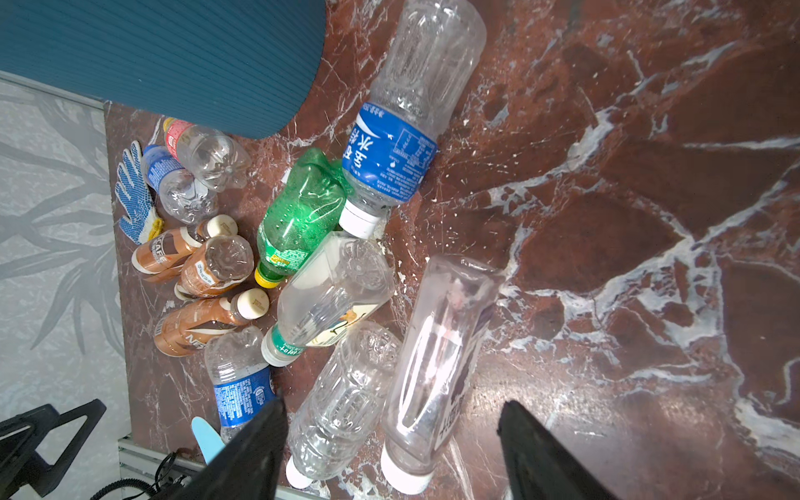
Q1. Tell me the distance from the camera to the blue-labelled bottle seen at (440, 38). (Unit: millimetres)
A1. Somewhere near 172 millimetres.

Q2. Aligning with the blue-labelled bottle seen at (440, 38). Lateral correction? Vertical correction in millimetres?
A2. Move 34 millimetres to the right and 119 millimetres up to align with the blue-labelled bottle seen at (440, 38).

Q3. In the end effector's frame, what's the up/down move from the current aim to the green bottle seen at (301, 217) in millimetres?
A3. 5 millimetres up.

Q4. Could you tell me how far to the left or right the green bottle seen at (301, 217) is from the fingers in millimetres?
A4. Probably 71 millimetres to the left.

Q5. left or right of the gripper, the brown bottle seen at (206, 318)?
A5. Left.

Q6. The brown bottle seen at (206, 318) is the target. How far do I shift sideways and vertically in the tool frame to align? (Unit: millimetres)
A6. The sideways and vertical offset from the gripper's axis to the brown bottle seen at (206, 318) is 214 millimetres to the left and 129 millimetres down.

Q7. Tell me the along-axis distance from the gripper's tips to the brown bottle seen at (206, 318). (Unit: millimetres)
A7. Still 208 millimetres.

